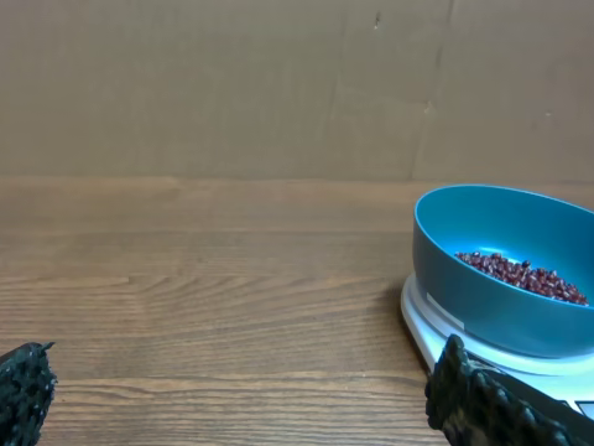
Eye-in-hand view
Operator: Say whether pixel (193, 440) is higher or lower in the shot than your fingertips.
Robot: In the shot, pixel (193, 440) appears lower than the fingertips.
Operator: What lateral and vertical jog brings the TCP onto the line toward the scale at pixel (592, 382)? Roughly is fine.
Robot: Centering the claw on the scale at pixel (592, 382) means moving it 9 inches to the right and 6 inches down.
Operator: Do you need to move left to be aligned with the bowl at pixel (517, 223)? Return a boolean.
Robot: false
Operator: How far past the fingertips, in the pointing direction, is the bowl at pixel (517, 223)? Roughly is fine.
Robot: To be level with the bowl at pixel (517, 223), the gripper must still advance 10 inches.
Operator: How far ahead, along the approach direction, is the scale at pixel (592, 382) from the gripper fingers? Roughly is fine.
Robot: Depth-wise, along the approach, the scale at pixel (592, 382) lies in front of the fingers by 5 inches.
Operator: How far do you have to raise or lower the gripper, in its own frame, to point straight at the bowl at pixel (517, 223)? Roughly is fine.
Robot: The TCP, moving up or down in the gripper frame to center on the bowl at pixel (517, 223), needs to go 4 inches down.
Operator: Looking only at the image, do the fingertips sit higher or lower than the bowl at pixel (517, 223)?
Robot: The fingertips are lower in the image.
